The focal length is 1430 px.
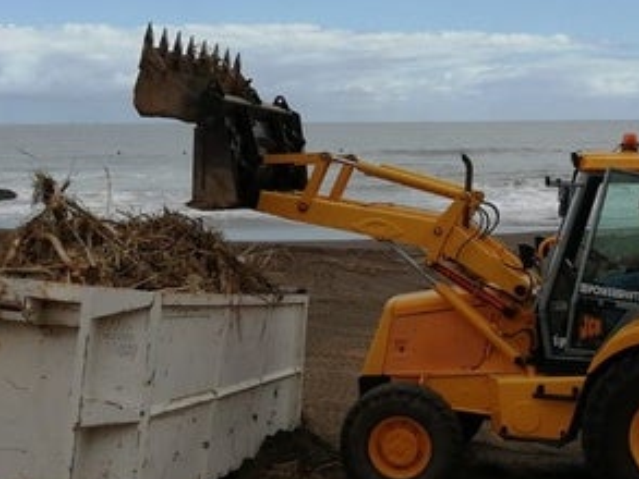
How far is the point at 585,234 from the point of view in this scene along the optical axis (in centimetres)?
887

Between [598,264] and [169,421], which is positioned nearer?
[169,421]

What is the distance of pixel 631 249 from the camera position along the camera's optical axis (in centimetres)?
880

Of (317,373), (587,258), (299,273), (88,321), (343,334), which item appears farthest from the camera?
(299,273)

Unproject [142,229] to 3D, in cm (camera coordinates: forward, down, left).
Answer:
(847, -6, 104)

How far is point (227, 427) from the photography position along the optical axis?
8.56 meters

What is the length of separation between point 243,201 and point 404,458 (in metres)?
1.95

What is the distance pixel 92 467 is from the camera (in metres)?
7.28

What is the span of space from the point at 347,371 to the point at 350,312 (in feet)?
17.2

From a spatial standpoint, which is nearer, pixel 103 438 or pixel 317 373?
pixel 103 438

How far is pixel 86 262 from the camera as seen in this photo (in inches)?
303

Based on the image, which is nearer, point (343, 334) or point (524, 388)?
point (524, 388)

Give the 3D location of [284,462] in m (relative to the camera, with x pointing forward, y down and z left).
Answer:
(9.43, 1.47, 0.23)

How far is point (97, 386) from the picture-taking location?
284 inches

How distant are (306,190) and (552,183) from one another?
64.8 inches

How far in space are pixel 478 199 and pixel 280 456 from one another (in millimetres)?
2148

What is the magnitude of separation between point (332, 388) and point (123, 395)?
21.5 ft

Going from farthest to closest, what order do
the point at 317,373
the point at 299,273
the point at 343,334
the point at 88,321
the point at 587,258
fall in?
the point at 299,273 → the point at 343,334 → the point at 317,373 → the point at 587,258 → the point at 88,321

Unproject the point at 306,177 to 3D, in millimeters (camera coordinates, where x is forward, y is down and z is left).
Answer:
(10021, -436, 91)

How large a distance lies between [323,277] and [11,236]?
16.1 metres

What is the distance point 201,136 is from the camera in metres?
9.11

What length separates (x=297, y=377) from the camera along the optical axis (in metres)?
10.1

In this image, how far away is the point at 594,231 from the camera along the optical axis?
29.0 feet
